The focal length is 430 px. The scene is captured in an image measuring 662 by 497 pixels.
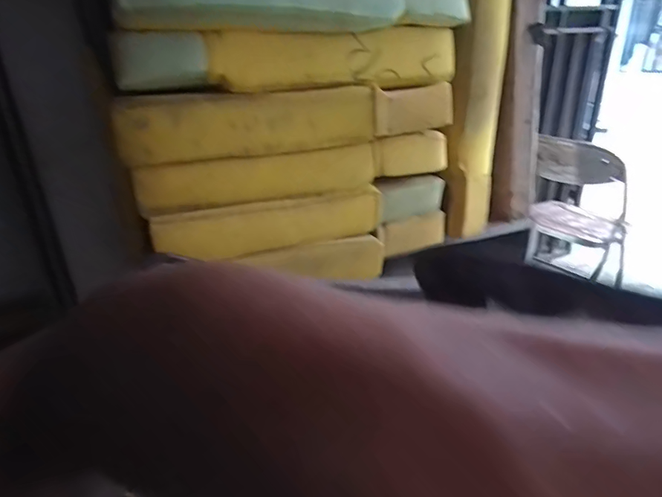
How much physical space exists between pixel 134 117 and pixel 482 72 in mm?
833

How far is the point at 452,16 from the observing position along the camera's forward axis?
983mm

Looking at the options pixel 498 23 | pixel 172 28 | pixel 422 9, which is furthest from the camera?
pixel 498 23

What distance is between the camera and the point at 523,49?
1.109m

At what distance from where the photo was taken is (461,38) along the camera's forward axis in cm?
104.5

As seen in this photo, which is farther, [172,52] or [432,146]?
[432,146]

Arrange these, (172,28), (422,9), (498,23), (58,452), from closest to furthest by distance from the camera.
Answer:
(58,452) → (172,28) → (422,9) → (498,23)

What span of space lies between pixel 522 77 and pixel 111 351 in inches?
48.99

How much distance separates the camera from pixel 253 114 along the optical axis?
0.911 metres

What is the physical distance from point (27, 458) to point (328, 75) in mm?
922

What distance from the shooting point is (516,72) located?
113.2 cm

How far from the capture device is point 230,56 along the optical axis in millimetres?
849

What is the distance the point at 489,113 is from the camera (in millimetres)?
1147

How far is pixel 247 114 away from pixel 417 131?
417 millimetres

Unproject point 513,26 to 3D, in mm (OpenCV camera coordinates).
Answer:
(449, -547, 1073)

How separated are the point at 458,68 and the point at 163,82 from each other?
0.693 meters

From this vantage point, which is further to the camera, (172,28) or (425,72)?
(425,72)

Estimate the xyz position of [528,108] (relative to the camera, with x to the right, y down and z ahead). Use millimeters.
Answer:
(529, -372, 1163)

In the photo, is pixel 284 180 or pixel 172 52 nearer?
pixel 172 52

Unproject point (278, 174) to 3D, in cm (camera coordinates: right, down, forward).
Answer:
(-12.1, -16.9, 99.4)

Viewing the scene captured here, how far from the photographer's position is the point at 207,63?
844 mm

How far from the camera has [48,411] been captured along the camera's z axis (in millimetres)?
156

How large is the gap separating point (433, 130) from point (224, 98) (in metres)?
0.507
